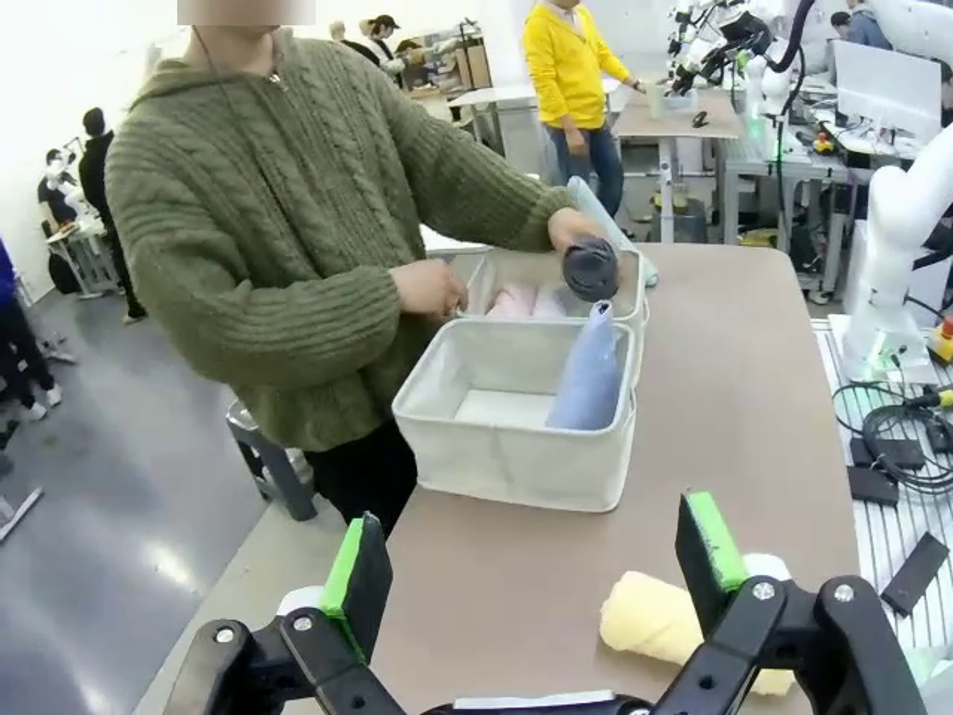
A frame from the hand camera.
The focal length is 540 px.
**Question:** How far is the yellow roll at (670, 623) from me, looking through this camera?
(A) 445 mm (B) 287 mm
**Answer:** (A) 445 mm

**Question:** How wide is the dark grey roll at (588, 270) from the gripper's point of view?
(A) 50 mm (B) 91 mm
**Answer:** (B) 91 mm

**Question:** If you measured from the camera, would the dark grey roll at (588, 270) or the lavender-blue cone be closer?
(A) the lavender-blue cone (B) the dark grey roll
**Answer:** (A) the lavender-blue cone

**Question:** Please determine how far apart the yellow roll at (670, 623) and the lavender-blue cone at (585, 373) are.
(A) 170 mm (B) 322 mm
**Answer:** (B) 322 mm

